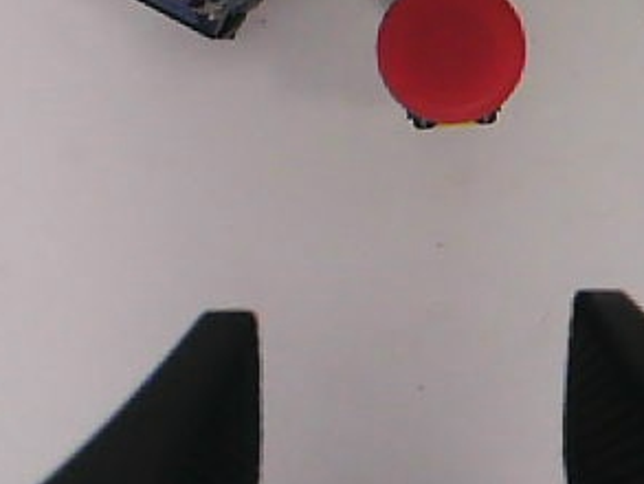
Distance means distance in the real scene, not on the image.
A straight line from point (528, 425) to point (372, 137) would be four inches long.
Judging by eye, point (289, 320) is fourteen inches from the camera.
The camera depth at point (528, 425) is fourteen inches.
Seen from the camera, point (196, 111) lies at a depth of fourteen inches.
Point (152, 150) is at a depth of fourteen inches.
Judging by eye, point (500, 271) is thirteen inches from the camera.
Relative to the camera, point (511, 452) sits at a depth of fourteen inches.
